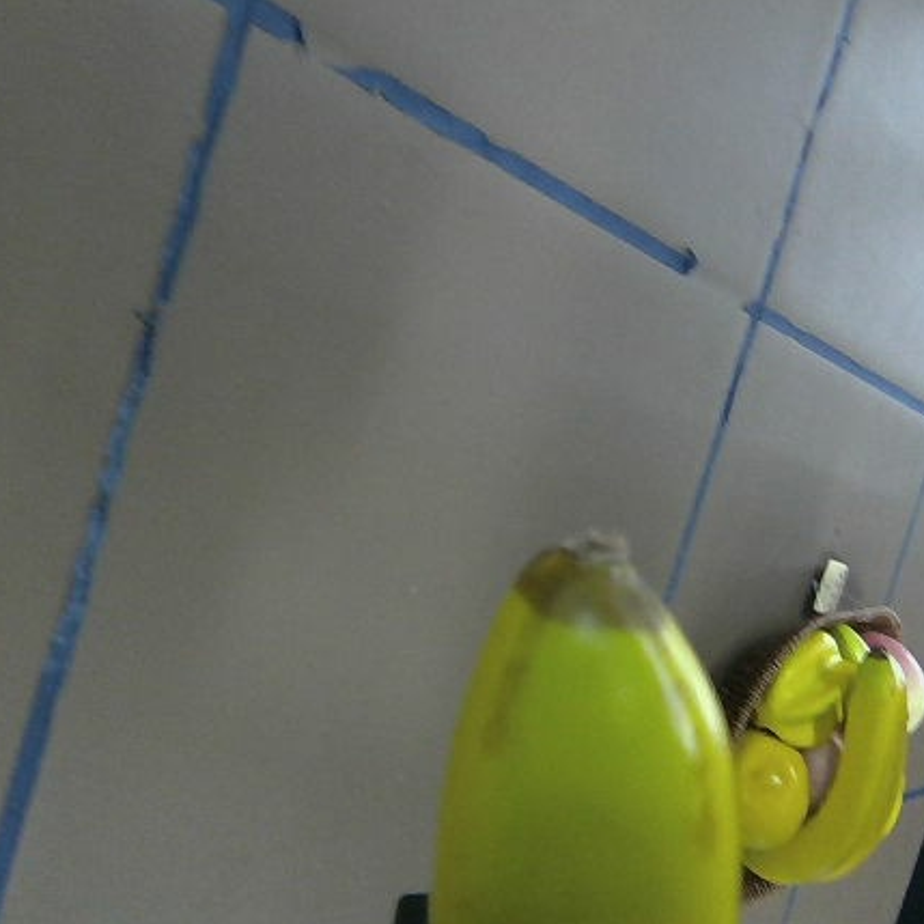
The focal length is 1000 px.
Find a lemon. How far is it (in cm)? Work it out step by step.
Position in the image: (774, 776)
Opposite edges: (769, 736), (778, 845)
Span in pixels = √((778 − 769)² + (845 − 736)²) = 109 px
Real span ≈ 7.2 cm
Distance from the camera = focal length × real span / span in pixels = 1000 × 7.2 / 109 = 66.1 cm
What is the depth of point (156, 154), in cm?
32.5
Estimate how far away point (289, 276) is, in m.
0.374
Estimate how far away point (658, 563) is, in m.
0.619
